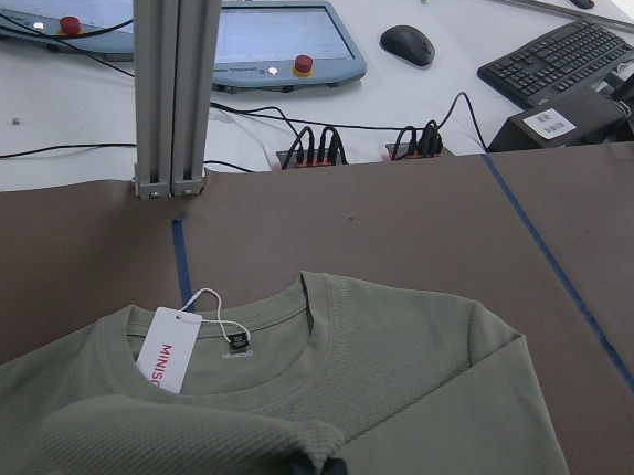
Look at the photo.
How long is the tag @ (164,358)? 2.6 inches
Could you tell me the width of the tag @ (164,358)? 1.6 inches
What's the camera's distance to the tag @ (164,358)? 16.6 inches
